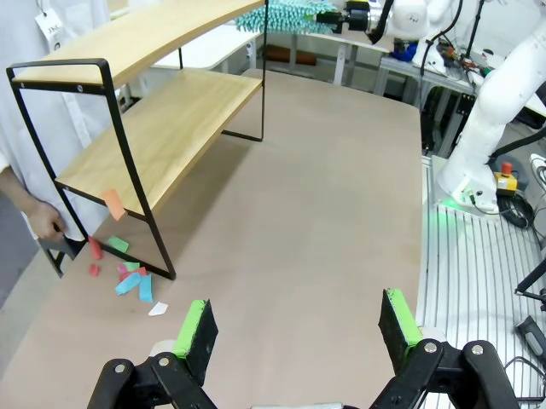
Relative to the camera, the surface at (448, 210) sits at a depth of 32.0 inches.
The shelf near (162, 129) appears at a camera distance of 19.0 inches.
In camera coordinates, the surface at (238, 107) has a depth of 21.3 inches.
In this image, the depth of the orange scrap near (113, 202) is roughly 14.7 inches.
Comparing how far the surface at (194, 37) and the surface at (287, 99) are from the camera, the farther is the surface at (287, 99).
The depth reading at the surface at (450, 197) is 32.7 inches.
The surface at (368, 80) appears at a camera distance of 119.6 inches.
